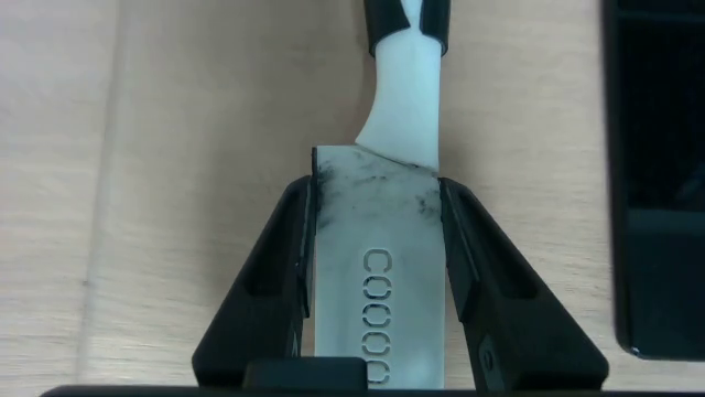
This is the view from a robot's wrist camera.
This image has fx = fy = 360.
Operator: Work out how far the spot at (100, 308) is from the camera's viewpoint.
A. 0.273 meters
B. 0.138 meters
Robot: B.
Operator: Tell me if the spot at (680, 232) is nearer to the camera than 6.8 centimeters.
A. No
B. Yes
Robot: A.
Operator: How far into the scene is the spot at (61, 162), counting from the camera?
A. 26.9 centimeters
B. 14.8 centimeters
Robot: B.
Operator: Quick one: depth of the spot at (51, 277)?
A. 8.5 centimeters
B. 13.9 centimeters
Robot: B.
